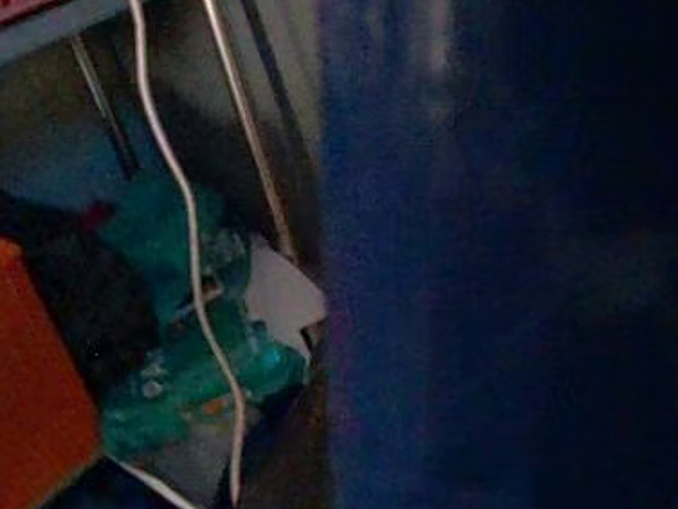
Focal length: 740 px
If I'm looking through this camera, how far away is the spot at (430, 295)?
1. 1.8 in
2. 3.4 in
1
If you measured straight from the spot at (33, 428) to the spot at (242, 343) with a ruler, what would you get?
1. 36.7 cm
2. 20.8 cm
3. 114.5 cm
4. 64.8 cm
2
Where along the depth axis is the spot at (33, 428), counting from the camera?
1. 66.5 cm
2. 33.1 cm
1
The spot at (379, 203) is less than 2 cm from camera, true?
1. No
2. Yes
1
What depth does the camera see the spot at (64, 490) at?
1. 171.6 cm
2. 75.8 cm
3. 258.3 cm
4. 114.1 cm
2
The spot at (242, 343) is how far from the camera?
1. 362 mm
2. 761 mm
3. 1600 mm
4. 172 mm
2
